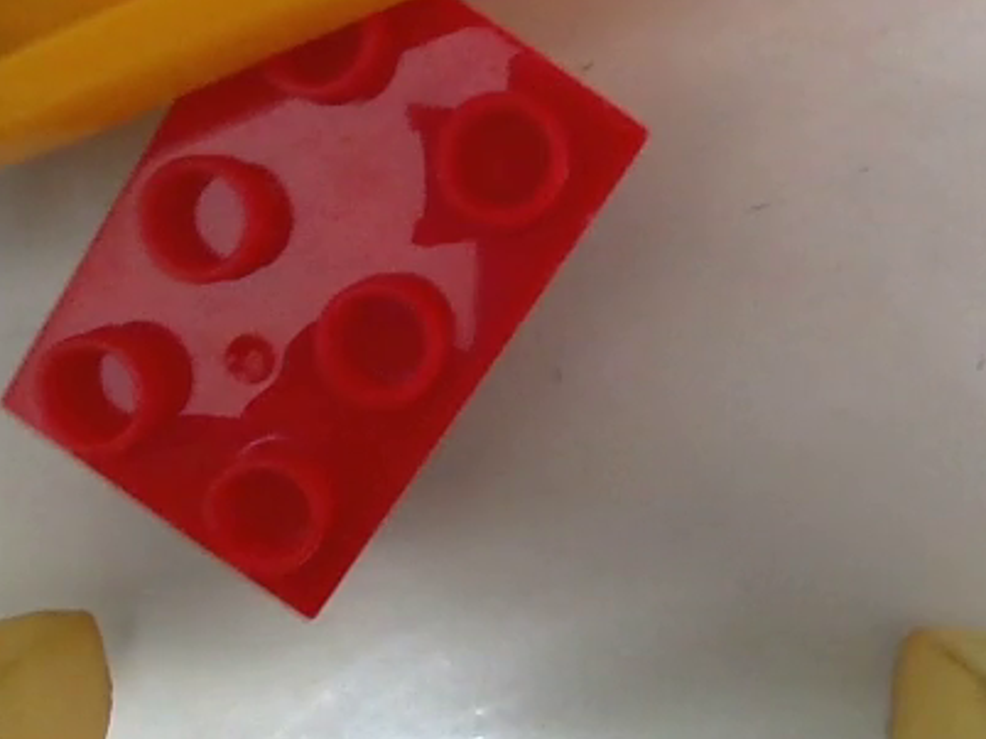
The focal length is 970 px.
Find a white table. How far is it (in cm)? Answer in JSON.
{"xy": [889, 224], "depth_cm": 8.7}
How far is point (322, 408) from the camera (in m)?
0.07
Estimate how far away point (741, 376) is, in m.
0.09
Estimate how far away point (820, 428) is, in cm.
9.0
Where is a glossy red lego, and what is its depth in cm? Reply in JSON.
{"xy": [327, 298], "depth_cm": 7.4}
